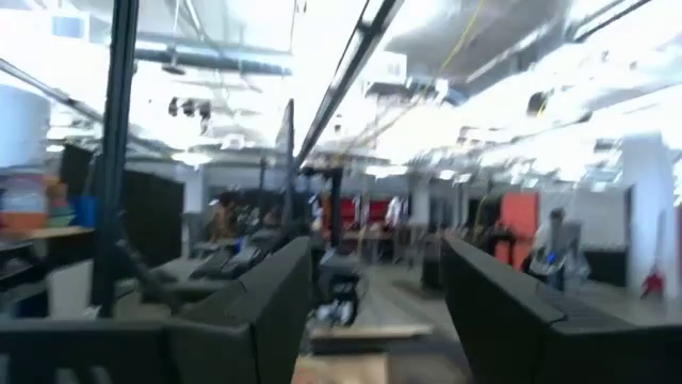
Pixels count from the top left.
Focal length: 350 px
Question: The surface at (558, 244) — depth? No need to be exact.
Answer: approximately 4.7 metres

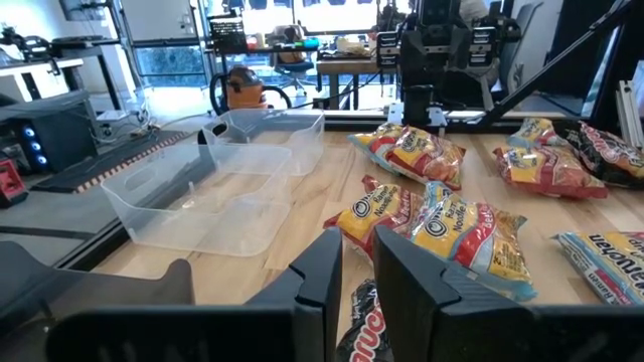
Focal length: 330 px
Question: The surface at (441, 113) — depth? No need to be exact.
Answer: approximately 0.7 metres

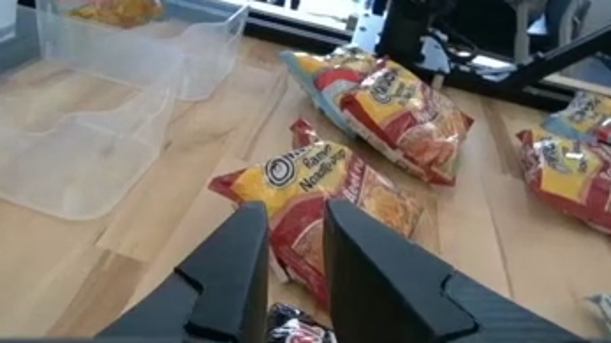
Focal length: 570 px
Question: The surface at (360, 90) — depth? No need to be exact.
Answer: approximately 0.5 metres

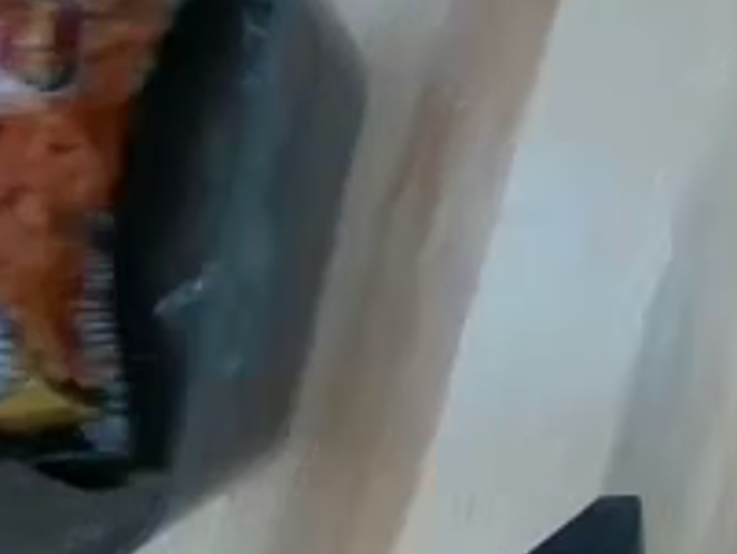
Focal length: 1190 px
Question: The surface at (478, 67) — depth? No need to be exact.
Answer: approximately 0.3 metres

